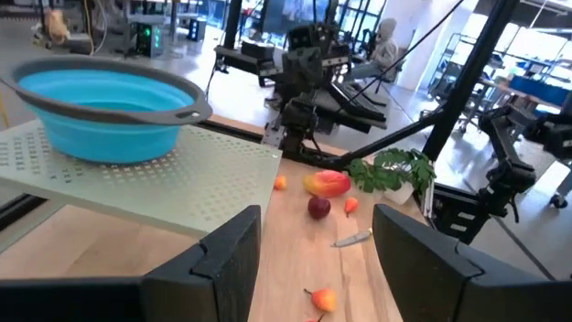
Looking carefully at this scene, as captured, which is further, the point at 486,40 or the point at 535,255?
the point at 535,255

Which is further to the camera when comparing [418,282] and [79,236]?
[79,236]

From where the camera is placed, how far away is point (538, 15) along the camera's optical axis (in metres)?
4.377

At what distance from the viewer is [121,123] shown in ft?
0.917

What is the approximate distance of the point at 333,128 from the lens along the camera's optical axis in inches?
48.66

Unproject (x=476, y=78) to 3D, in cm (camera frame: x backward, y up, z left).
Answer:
(-68.4, 19.4, -44.5)

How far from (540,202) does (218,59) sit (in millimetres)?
4116

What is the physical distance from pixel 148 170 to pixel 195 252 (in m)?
0.305

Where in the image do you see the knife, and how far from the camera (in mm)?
(354, 237), 579 mm

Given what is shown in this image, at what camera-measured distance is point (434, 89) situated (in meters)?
4.716

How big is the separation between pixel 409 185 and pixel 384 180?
62mm

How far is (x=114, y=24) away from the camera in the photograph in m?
4.003

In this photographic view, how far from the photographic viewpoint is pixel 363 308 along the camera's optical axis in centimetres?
43.4

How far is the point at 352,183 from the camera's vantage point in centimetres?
78.2

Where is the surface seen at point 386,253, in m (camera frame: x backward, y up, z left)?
(-0.092, -0.029, -0.032)

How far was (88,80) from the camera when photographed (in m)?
0.396

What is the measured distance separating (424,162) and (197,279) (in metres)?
0.734

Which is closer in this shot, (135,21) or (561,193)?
(561,193)
